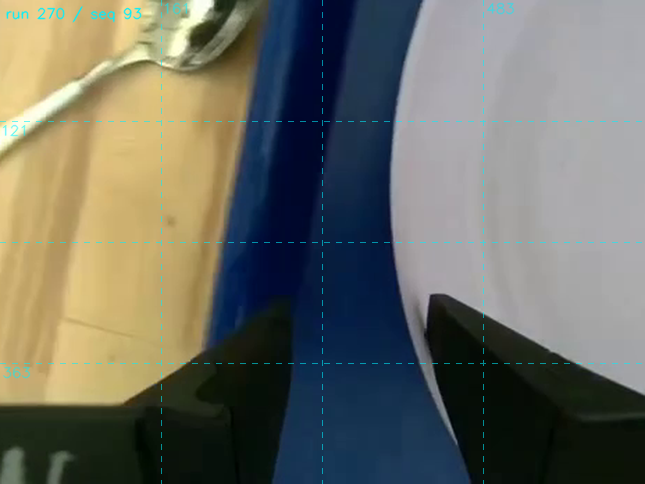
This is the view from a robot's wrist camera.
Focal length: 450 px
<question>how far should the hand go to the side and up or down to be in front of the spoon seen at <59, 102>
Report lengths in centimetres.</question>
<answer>Left: 9.9 centimeters and up: 4.5 centimeters.</answer>
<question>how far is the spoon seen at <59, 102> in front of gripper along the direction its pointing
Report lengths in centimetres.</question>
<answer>Roughly 6.4 centimeters.</answer>
